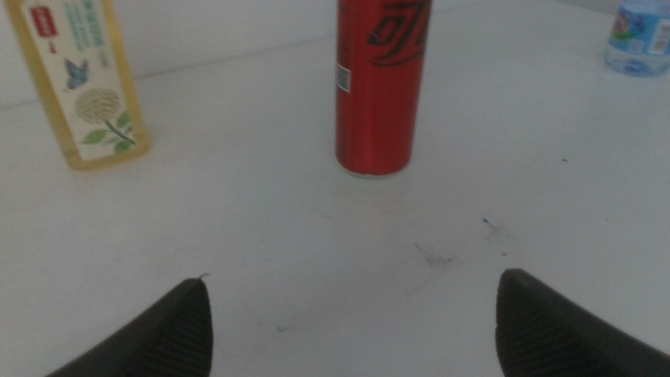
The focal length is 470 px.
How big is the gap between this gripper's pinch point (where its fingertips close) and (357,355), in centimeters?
10.8

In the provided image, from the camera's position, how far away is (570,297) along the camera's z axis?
0.803 feet

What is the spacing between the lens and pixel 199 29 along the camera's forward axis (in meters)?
0.506

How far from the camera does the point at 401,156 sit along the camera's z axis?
1.088 feet

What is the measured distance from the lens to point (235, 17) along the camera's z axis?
1.703 ft

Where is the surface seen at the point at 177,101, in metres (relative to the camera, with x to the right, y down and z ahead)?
(-0.149, -0.083, 0.449)

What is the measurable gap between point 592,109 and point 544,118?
1.99 inches

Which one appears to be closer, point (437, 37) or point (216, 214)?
point (216, 214)

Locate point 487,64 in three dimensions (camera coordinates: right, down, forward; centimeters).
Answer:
(16.5, -13.5, 51.6)

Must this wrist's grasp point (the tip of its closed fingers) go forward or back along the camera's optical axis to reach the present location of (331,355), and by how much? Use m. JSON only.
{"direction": "forward", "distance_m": 0.098}

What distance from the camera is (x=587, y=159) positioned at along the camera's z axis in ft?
1.161

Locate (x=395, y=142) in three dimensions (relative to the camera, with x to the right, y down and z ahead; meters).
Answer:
(0.040, -0.031, 0.320)

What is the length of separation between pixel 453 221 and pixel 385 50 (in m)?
0.112

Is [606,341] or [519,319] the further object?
[519,319]

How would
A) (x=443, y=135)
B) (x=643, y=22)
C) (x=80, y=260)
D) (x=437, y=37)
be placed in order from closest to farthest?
(x=80, y=260) < (x=443, y=135) < (x=643, y=22) < (x=437, y=37)

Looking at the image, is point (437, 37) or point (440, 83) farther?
point (437, 37)

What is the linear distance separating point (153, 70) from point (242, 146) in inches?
7.68

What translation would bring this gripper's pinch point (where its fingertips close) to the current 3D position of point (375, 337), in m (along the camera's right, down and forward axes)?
(0.015, 0.039, 0.106)

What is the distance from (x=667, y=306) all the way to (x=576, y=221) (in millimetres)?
70

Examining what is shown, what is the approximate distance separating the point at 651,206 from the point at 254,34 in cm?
42.1

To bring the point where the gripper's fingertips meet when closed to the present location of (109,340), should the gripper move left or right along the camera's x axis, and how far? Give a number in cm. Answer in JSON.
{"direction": "left", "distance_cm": 4.6}

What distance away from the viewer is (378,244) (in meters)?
0.279

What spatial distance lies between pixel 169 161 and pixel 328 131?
0.129 meters

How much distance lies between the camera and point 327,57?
54.6 cm

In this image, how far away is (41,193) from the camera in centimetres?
32.6

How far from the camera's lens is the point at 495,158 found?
358 mm

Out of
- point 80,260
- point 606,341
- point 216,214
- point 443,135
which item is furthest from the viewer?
point 443,135
